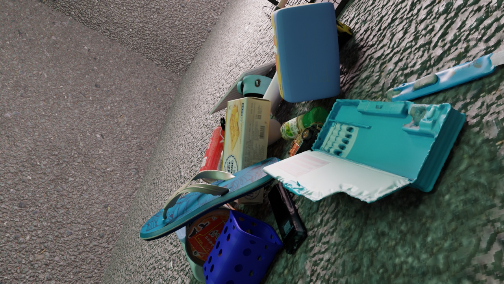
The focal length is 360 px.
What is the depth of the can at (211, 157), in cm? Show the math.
Edges: (221, 127), (203, 181)
Physical size ≈ 16.2 cm
Size in pixels = √((221 - 203)² + (181 - 127)²) = 57 px
Depth = focal length × physical size / size in pixels = 360 × 16.2 / 57 = 102.3 cm
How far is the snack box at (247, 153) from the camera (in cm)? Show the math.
Edges: (250, 97), (240, 203)
Physical size ≈ 22.0 cm
Size in pixels = √((250 - 240)² + (203 - 97)²) = 106 px
Depth = focal length × physical size / size in pixels = 360 × 22.0 / 106 = 74.7 cm
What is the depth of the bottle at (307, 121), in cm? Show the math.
Edges: (281, 136), (328, 112)
Physical size ≈ 9.7 cm
Size in pixels = √((328 - 281)² + (136 - 112)²) = 53 px
Depth = focal length × physical size / size in pixels = 360 × 9.7 / 53 = 65.9 cm
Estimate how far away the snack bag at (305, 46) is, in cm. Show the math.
Edges: (302, 4), (311, 100)
Physical size ≈ 18.0 cm
Size in pixels = √((311 - 302)² + (100 - 4)²) = 96 px
Depth = focal length × physical size / size in pixels = 360 × 18.0 / 96 = 67.5 cm
